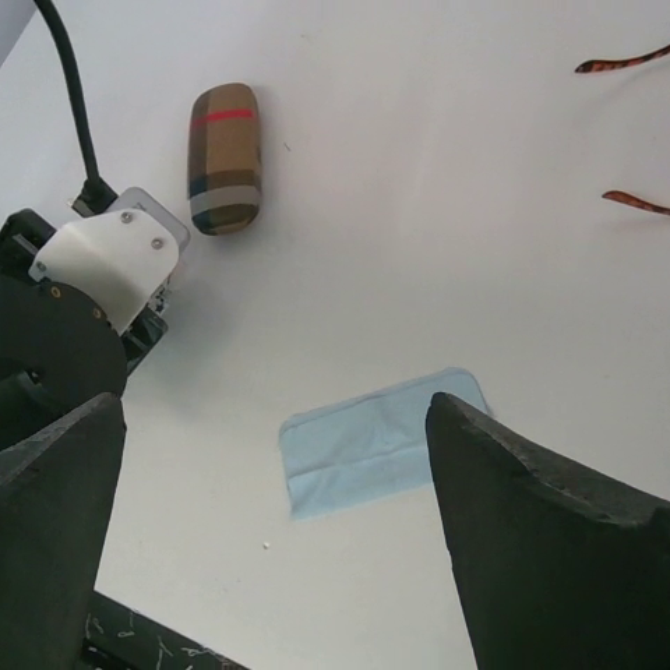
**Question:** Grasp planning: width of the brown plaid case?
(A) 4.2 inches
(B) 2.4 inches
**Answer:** B

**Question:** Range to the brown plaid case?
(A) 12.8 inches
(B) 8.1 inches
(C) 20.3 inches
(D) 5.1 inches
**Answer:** C

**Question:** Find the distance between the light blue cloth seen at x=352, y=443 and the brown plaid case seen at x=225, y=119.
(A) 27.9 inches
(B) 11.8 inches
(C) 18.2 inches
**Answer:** B

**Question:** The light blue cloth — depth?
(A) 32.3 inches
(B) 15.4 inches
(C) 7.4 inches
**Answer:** B

